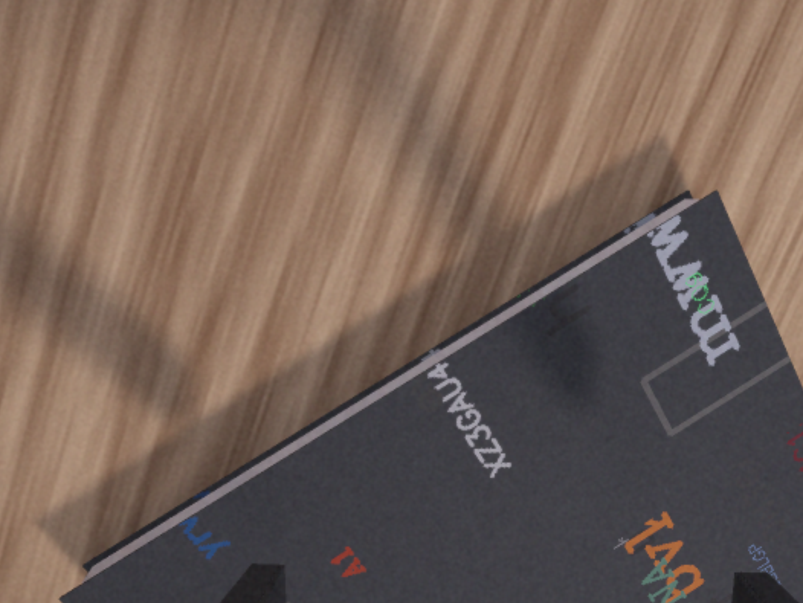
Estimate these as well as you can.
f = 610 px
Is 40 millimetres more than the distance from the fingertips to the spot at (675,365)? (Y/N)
N

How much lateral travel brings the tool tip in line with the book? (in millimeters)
6 millimetres to the right

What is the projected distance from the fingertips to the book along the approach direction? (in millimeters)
Around 32 millimetres

